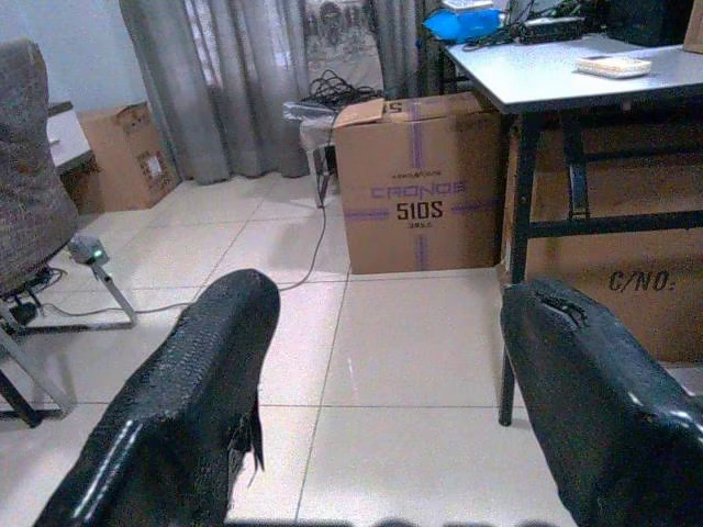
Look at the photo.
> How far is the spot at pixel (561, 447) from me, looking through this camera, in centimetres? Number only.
7.6
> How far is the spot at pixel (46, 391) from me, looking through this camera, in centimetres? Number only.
109.9
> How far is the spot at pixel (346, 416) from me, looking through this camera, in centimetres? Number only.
101.2
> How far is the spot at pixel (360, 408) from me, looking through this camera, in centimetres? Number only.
102.5
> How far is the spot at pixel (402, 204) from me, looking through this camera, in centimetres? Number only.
133.8
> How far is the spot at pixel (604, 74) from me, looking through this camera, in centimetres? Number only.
67.2
